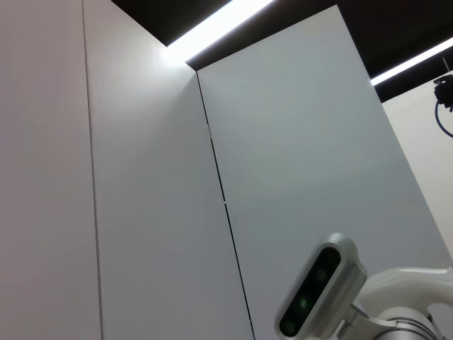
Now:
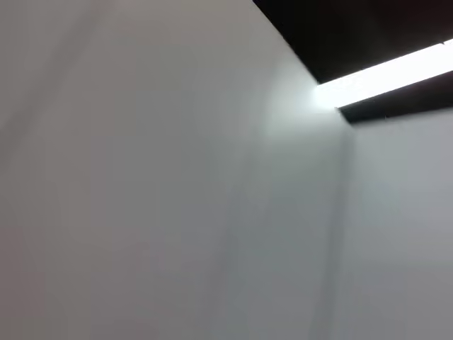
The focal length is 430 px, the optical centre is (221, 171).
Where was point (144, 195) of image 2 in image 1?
out of view
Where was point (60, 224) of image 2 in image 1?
out of view
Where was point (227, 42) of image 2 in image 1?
out of view
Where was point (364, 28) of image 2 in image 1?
out of view
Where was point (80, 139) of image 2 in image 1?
out of view
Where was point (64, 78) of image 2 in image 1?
out of view
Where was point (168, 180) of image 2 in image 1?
out of view
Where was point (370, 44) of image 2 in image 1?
out of view
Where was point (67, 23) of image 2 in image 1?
out of view
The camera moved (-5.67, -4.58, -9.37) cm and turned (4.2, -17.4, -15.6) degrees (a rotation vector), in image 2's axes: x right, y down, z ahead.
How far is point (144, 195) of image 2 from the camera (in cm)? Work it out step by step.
Same point in image 1: out of view, so can't triangulate
Depth by eye: about 47.8 cm
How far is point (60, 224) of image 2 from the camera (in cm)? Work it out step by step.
Same point in image 1: out of view, so can't triangulate
Depth by eye: about 39.9 cm
